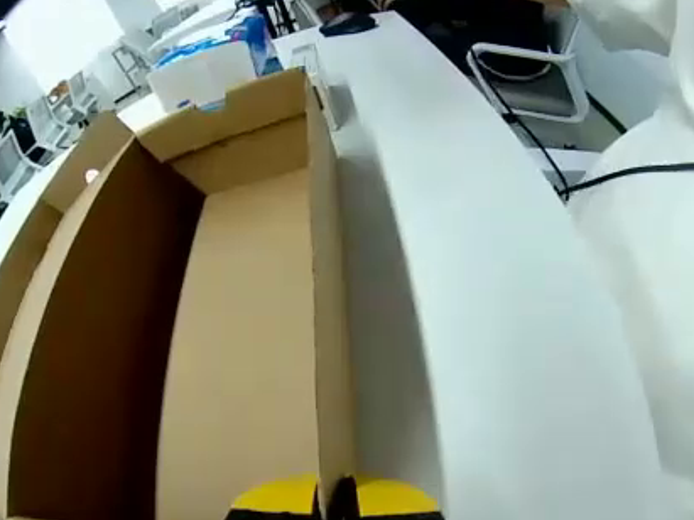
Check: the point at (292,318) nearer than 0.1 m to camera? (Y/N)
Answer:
N.
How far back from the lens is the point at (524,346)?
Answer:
0.173 m.
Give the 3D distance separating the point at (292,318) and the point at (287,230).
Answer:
0.076 m.
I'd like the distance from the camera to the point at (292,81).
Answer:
0.247 m.
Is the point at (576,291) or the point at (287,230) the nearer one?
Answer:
The point at (576,291).
